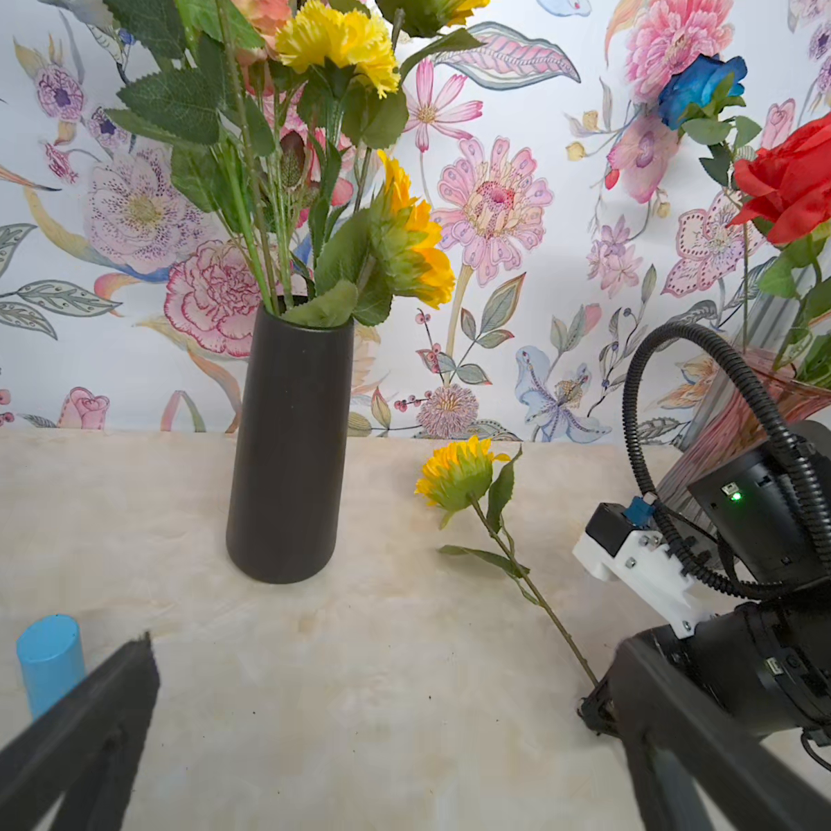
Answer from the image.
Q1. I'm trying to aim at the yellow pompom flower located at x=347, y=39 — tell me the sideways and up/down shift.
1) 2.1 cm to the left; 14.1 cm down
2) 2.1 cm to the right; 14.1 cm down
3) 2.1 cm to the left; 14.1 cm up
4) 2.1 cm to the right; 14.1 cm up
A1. 3

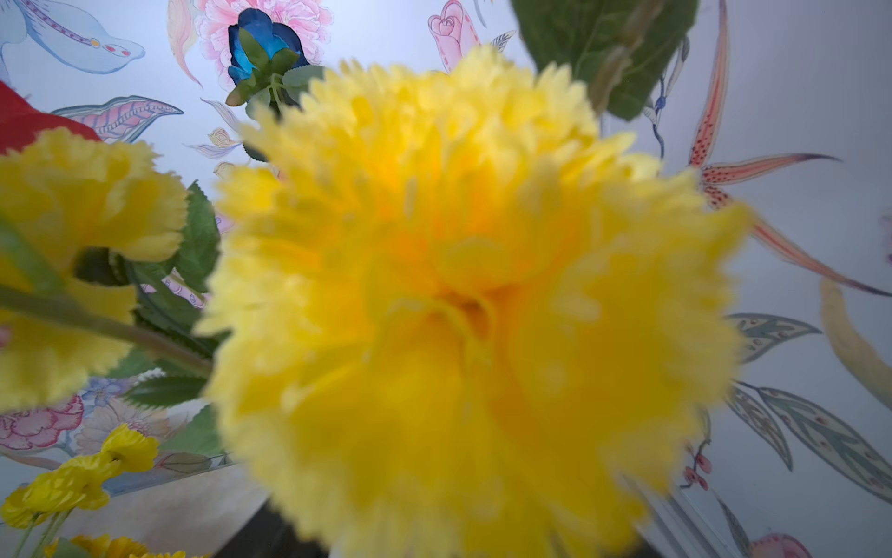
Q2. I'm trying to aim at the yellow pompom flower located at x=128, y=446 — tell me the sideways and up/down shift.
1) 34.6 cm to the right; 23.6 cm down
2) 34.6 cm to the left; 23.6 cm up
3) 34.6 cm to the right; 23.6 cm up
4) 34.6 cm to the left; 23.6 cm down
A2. 4

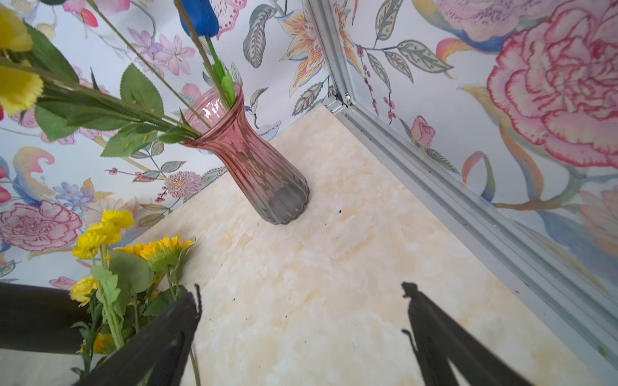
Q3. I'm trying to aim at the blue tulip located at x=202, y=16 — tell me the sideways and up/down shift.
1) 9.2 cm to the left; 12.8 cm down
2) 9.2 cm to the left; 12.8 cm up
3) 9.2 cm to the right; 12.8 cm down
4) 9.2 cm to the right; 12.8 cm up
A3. 2

